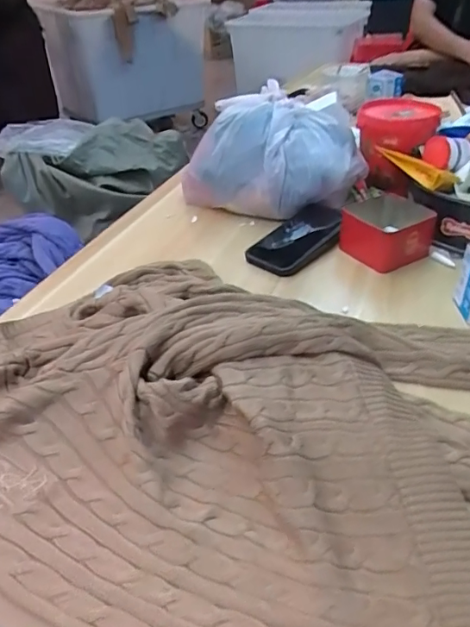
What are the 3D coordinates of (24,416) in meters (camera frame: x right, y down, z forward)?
(-0.185, 0.090, 0.445)

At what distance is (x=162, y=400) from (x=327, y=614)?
199 millimetres

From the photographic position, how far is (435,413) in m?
0.456

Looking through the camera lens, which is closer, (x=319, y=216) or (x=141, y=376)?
(x=141, y=376)

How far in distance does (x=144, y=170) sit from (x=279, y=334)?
57.07 inches

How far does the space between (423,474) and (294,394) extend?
119mm

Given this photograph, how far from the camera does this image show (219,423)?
0.447m

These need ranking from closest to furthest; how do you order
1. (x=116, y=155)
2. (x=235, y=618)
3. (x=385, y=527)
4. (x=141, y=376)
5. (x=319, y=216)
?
(x=235, y=618)
(x=385, y=527)
(x=141, y=376)
(x=319, y=216)
(x=116, y=155)

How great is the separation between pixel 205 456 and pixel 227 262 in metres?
0.340

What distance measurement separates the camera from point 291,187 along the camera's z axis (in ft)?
2.524

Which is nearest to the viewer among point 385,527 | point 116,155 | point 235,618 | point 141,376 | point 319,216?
point 235,618

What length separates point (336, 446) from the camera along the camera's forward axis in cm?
40.2

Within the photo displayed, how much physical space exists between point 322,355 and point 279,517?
0.158 metres

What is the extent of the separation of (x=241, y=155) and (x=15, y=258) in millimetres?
818

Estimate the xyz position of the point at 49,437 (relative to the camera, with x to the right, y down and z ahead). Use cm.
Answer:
(-16.1, 10.8, 43.9)

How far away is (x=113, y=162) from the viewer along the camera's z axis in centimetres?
179.1

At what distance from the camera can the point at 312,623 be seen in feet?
1.055

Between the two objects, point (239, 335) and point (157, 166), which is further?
point (157, 166)

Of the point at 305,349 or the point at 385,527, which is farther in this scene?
the point at 305,349

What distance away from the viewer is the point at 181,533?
1.221 feet

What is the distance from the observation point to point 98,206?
1757mm

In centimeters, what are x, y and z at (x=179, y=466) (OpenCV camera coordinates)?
(-4.7, 12.9, 42.8)

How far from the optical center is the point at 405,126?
31.82 inches
